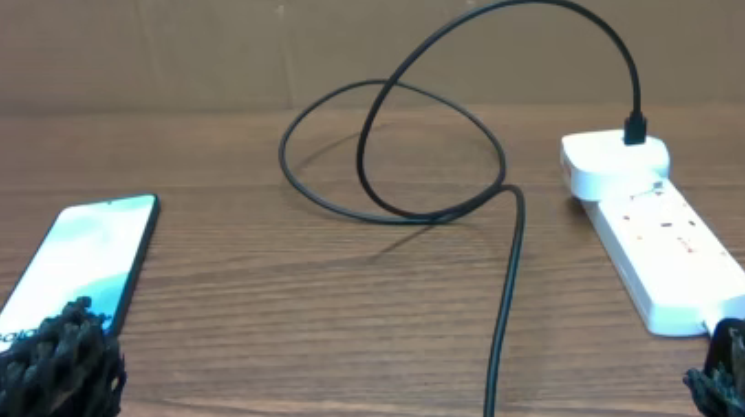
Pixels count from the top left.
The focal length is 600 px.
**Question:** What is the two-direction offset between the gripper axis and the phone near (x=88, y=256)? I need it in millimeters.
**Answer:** Left by 231 millimetres; down by 179 millimetres

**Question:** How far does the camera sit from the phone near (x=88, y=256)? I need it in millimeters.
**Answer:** Approx. 409 millimetres

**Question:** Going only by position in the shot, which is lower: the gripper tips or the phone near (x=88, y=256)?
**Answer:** The gripper tips

